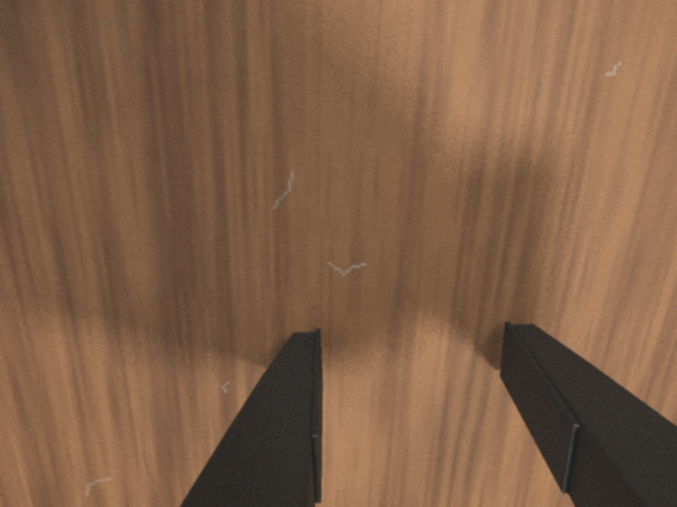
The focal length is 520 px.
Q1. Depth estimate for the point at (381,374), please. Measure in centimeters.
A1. 12.2

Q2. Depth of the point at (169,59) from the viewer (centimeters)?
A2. 9.5

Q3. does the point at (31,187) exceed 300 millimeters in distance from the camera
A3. no

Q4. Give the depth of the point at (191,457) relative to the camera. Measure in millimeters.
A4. 130

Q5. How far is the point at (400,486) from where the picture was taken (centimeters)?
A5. 13.5

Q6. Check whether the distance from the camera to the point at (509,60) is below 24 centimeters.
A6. yes

